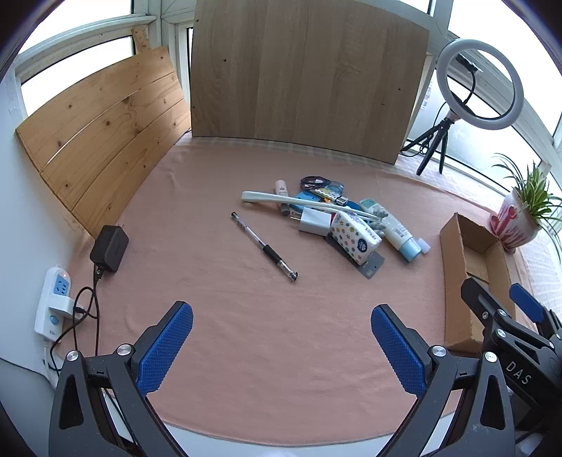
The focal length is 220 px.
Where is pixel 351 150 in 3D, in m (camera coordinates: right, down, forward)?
(0.186, -0.219, 0.510)

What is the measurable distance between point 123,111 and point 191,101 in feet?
0.625

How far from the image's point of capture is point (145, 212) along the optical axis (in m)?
0.340

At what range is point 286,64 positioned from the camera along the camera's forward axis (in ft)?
1.236

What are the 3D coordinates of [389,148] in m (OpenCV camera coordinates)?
(0.293, -0.233, 0.497)

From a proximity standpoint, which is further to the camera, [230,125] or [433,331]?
[230,125]

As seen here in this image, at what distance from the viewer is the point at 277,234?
0.338 metres

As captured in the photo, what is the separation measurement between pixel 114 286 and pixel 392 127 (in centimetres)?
69.7

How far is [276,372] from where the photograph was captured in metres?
0.222

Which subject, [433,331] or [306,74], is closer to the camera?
[433,331]

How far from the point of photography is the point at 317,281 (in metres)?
0.298

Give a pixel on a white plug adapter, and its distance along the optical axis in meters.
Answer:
[314, 221], 0.333 meters

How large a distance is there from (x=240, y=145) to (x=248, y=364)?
1.461 ft

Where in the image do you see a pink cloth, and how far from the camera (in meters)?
(246, 316), 0.260 meters

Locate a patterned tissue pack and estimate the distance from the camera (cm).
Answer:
(355, 237), 29.6 cm

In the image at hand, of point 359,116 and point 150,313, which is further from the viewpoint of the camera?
point 359,116

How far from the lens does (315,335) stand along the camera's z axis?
0.253 meters

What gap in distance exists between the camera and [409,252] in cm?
31.3

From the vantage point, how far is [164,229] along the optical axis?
0.325m

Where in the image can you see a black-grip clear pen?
[264, 246]

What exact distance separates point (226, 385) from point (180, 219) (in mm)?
264
